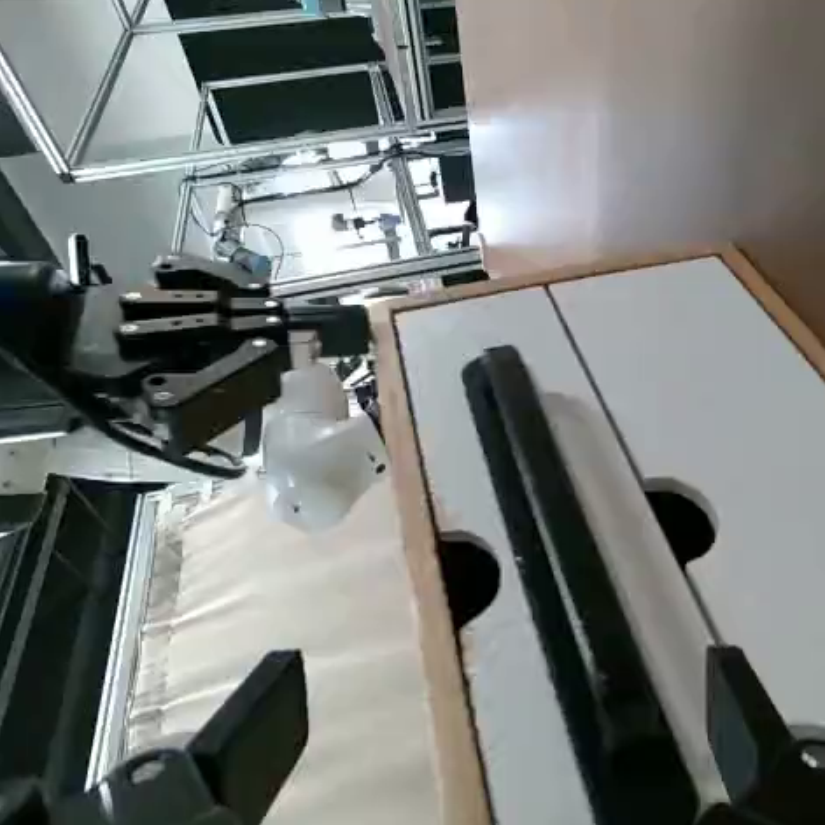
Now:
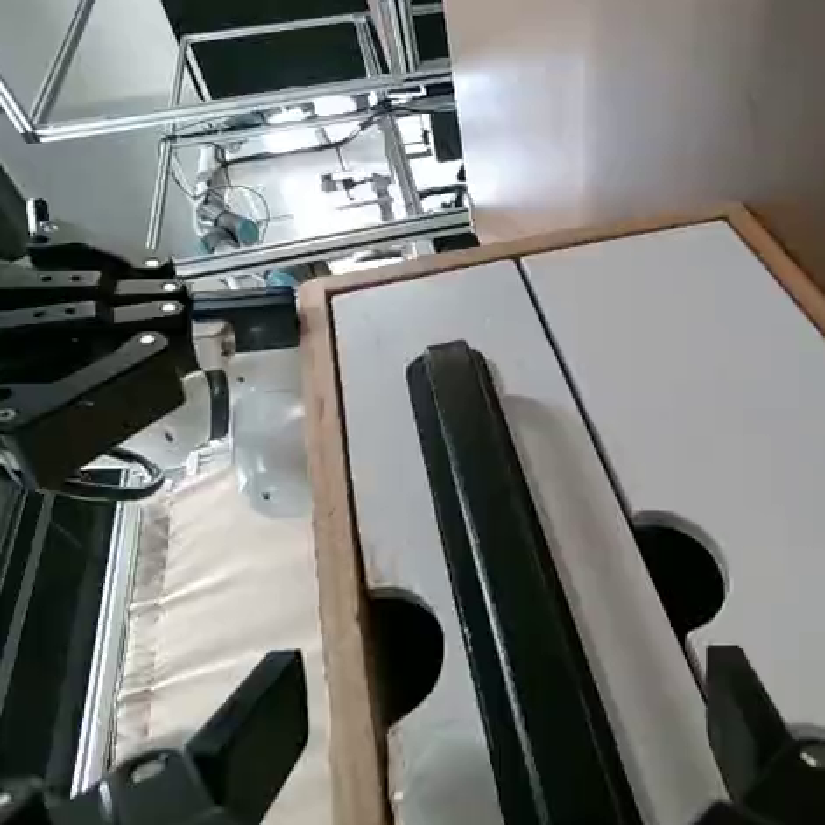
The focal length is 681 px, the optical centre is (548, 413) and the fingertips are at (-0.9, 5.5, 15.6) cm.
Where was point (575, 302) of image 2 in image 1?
[595, 322]
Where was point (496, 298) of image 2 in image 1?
[529, 317]
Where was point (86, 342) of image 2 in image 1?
[212, 346]
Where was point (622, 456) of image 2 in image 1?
[636, 440]
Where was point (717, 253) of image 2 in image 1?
[710, 284]
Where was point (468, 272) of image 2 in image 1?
[504, 296]
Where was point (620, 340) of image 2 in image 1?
[632, 352]
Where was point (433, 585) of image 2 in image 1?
[491, 532]
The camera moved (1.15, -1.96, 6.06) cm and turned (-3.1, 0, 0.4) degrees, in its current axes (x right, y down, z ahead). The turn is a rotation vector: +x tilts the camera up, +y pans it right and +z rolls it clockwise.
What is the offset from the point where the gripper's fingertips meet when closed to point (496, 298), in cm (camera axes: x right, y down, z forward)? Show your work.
Match in image 1: (529, 317)
Lens distortion: small
Corrected for the turn = (529, 317) rotated by (3.1, 0, -0.4) degrees = (528, 279)
Disparity in x = 528 - 496 = 32 px
Pixels from centre = 528 - 548 = -20 px
Depth = (focal length · move right - pixels from centre · move ahead) / disparity = (681 · 1.15 - (-20) · 6.06) / 32 = (783.15 - (-121.2)) / 32 = 904.35 / 32 = 28.3 cm
Right of the camera = (x - centre x) · depth / focal length = (496 - 548) · 28.3 / 681 = -2.2 cm
Down from the camera = (y - centre y) · depth / focal length = (298 - 413) · 28.3 / 681 = -4.8 cm
Offset = (right, down, depth) - fingertips = (-2.2, -4.8, 28.3) - (-0.9, 5.5, 15.6) = (-1.3, -10.3, 12.7) cm
If I closed now, would that point be between the fingertips? no
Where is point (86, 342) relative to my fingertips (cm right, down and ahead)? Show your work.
Match in image 1: (212, 346)
Lens distortion: small
Corrected for the turn = (212, 346) rotated by (3.1, 0, -0.4) degrees = (209, 311)
Disparity in x = 209 - 86 = 123 px
Pixels from centre = 209 - 548 = -339 px
Depth = (focal length · move right - pixels from centre · move ahead) / disparity = (681 · 1.15 - (-339) · 6.06) / 123 = (783.15 - (-2054.34)) / 123 = 2837.49 / 123 = 23.1 cm
Right of the camera ≈ -15.9 cm
Down from the camera ≈ -2.4 cm
Offset = (right, down, depth) - fingertips = (-15.9, -2.4, 23.1) - (-0.9, 5.5, 15.6) = (-15.0, -7.9, 7.5) cm
If I closed now, would that point be between the fingertips? no
